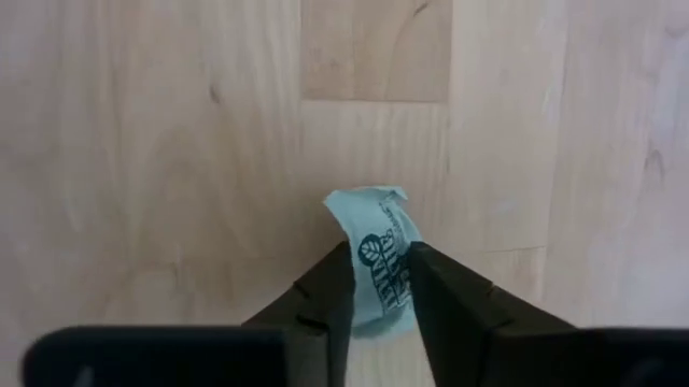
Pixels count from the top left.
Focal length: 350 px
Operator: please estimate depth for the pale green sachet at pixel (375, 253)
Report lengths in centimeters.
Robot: Maybe 9.8 cm.
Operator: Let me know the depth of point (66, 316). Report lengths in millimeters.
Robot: Point (66, 316) sits about 91 mm away.
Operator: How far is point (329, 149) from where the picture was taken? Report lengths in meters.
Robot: Looks like 0.107 m.
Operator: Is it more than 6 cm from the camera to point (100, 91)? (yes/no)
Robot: yes
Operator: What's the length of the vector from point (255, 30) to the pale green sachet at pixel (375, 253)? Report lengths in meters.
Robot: Just about 0.070 m.
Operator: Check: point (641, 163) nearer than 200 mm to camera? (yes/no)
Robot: yes
